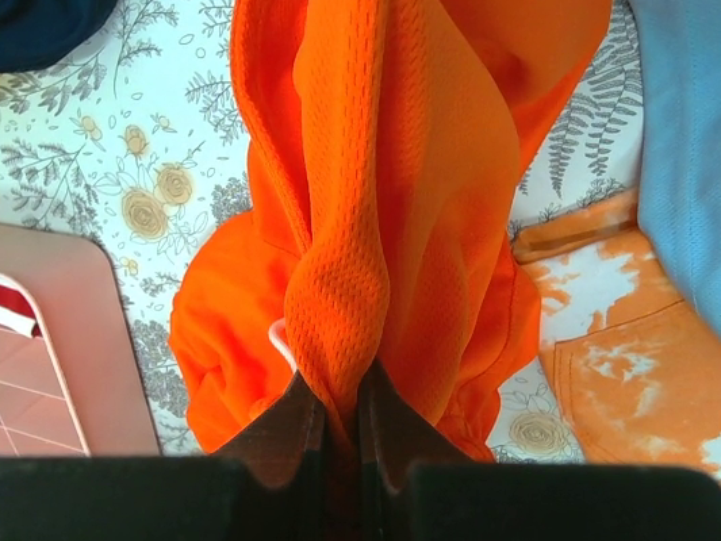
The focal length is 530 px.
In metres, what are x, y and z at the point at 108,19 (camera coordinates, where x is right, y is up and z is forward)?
(-0.156, 0.155, 0.331)

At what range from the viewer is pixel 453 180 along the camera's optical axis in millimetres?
137

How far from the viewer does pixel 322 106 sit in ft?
0.339

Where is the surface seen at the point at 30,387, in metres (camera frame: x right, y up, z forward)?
(-0.273, -0.096, 0.426)

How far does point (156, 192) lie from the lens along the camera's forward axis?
1.246ft

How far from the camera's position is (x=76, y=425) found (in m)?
0.395

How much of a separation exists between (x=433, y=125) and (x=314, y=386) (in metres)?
0.060

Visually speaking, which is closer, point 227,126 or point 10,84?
point 227,126

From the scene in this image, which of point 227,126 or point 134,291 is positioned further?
point 134,291

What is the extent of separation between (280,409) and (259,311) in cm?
25.5

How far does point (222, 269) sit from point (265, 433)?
11.02 inches

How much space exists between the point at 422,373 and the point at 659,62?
8.10 inches

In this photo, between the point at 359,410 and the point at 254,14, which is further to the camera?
the point at 254,14

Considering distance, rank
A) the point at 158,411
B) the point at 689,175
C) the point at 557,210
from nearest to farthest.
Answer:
the point at 689,175 < the point at 557,210 < the point at 158,411

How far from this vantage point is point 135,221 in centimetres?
39.7

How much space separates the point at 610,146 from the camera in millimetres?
277

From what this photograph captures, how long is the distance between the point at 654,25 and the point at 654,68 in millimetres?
19

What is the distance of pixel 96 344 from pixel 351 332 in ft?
1.215

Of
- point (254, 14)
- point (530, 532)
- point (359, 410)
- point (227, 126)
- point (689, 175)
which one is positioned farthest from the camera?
point (227, 126)

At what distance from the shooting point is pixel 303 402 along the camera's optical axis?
0.101 m

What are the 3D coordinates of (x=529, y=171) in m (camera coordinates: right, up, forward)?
(0.092, 0.054, 0.294)

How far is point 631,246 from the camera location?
26.0 centimetres

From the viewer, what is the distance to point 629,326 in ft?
0.924
